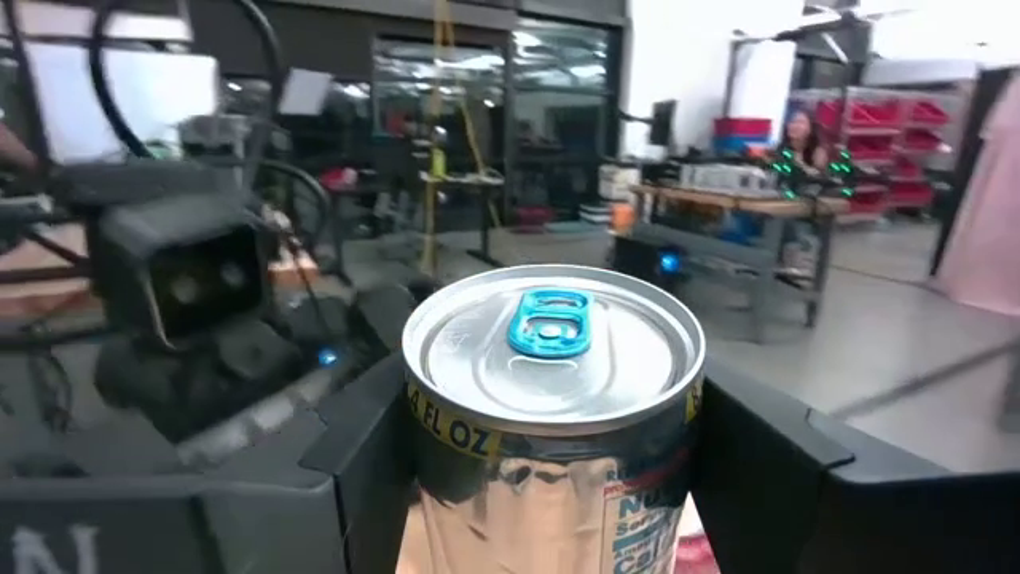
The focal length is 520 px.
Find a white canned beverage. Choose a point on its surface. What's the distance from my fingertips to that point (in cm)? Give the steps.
Where the fingertips would meet: pixel (557, 370), depth ≈ 10.9 cm
White canned beverage: pixel (553, 349), depth ≈ 8.7 cm
Ahead = object depth - fingertip depth = 8.7 - 10.9 = -2.2 cm
Right of the fingertips ≈ -0.3 cm
Down from the fingertips ≈ -0.7 cm
Distance = √(ahead² + right² + down²) = √((-2.2)² + (-0.3)² + (-0.7)²) = 2.3 cm
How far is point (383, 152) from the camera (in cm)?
439.5
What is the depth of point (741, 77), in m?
4.599
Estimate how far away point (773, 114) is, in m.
4.640
